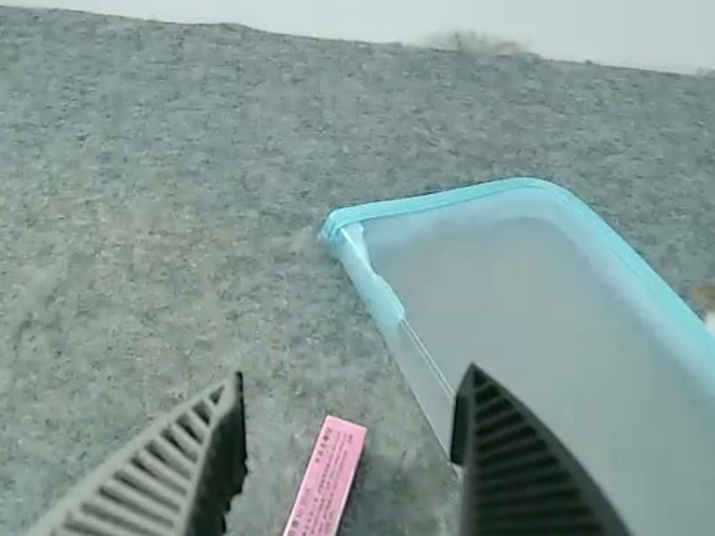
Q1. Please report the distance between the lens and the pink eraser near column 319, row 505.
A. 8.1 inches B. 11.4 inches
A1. A

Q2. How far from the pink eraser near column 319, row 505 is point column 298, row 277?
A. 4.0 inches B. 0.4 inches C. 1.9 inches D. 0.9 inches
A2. A

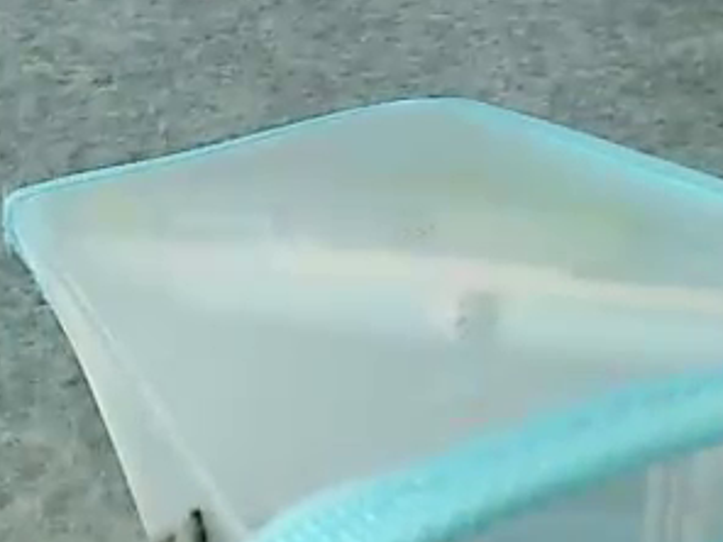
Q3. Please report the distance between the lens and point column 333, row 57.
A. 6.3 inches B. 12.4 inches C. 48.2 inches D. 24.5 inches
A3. B

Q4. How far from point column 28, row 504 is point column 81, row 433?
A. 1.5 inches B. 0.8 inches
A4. B

